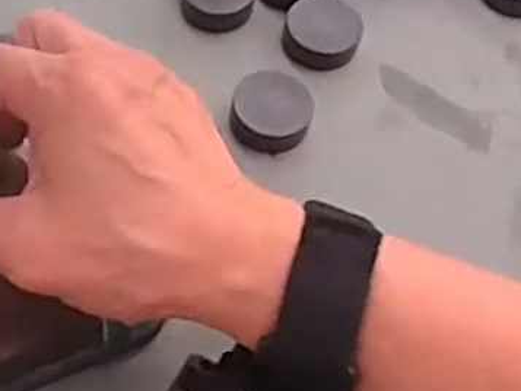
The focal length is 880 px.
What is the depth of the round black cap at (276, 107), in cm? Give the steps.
Endpoints: (270, 69), (270, 155)
Real span ~ 3.6 cm
Span in the image = 155 - 69 = 86 px
Distance from the camera = focal length * real span / span in the image = 880 * 3.6 / 86 = 36.8 cm
